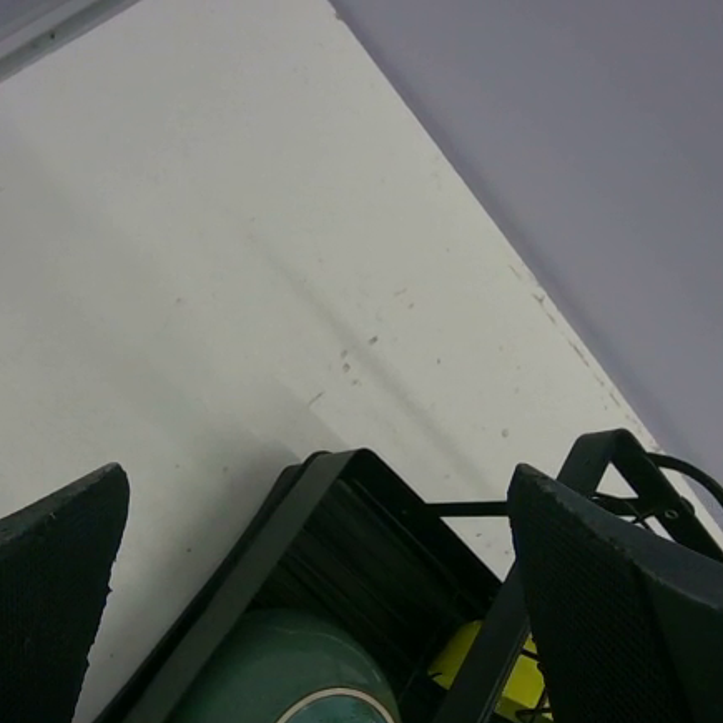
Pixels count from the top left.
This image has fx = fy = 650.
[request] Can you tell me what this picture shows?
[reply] Two dark gripper fingers reach over a scuffed white surface toward a black rack or bin holding a rounded green ceramic-looking item, with something yellow beside it.
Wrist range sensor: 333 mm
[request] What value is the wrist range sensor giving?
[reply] 333 mm
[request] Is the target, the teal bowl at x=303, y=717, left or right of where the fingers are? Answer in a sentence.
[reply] For alignment with the teal bowl at x=303, y=717, the direction of travel is left.
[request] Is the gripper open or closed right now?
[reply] Open
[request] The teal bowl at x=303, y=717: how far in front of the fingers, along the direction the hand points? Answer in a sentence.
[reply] For the fingertips to be even with the teal bowl at x=303, y=717, the arm must advance 1.7 centimeters.
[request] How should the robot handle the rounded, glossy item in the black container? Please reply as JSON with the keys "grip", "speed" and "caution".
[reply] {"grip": "gentle but secure, since the surface looks smooth", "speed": "slow", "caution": "it may be breakable, so avoid knocking it against the container walls"}
